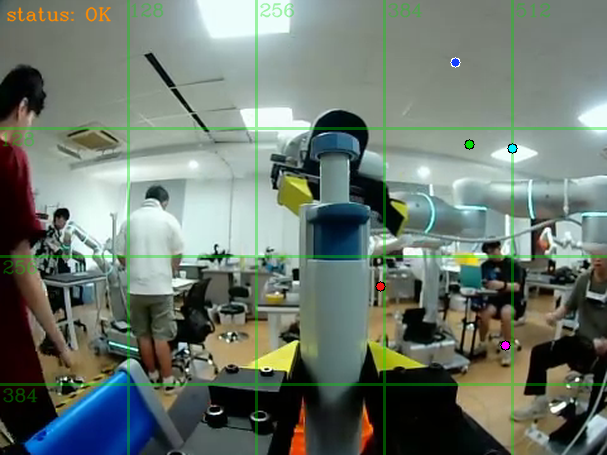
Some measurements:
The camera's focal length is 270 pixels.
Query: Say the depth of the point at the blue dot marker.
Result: approximately 1.65 m
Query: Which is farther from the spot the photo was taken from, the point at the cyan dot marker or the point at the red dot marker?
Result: the point at the red dot marker
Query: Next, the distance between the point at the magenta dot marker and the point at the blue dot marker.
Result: approximately 2.69 m
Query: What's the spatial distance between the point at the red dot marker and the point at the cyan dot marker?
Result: approximately 3.40 m
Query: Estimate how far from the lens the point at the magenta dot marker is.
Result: approximately 1.91 m
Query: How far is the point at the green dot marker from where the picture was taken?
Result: approximately 3.29 m
